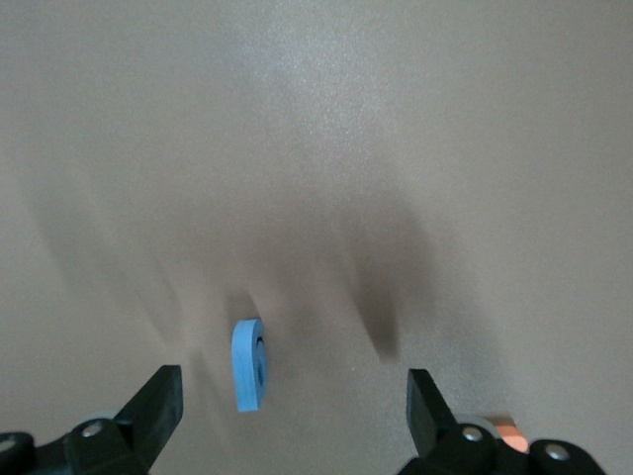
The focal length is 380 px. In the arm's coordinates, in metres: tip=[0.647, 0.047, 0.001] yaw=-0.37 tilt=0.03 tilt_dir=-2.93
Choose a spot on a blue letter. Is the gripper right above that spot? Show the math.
Blue letter: pixel (248, 363)
Spot straight below the gripper: (296, 382)
Error right in the image ≈ -0.016 m
Error up in the image ≈ 0.019 m
Image right, in the arm's axes = (cos(yaw), sin(yaw)) = (cos(-0.37), sin(-0.37)) = (0.932, -0.362)
Image up, in the arm's axes = (-sin(yaw), cos(yaw)) = (0.362, 0.932)
Move = error right × image right + error up × image up = -0.016 × (0.932, -0.362) + 0.019 × (0.362, 0.932) = (-0.008, 0.024) m
Target = tip + move = (0.647, 0.047) + (-0.008, 0.024) = (0.639, 0.071) m
Length of the move = √((-0.008)² + 0.024²) = 0.025 m
Lined up (within 0.02 m)? 0.025 ≥ 0.02, so no
